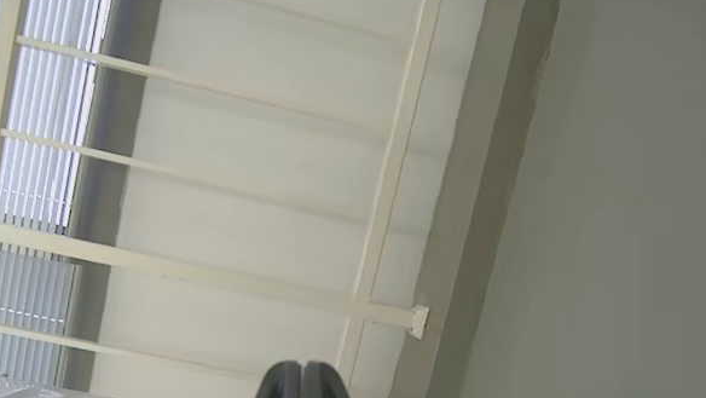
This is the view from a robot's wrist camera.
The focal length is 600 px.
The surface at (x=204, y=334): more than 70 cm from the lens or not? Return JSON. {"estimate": true}
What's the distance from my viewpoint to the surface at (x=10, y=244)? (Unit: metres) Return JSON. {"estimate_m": 1.096}
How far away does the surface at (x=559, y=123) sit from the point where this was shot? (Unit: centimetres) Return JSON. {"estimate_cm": 110.4}
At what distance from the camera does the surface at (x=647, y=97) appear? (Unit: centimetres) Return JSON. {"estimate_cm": 88.0}
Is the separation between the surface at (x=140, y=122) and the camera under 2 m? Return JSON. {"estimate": true}
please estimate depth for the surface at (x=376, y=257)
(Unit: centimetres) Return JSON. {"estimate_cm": 123.0}
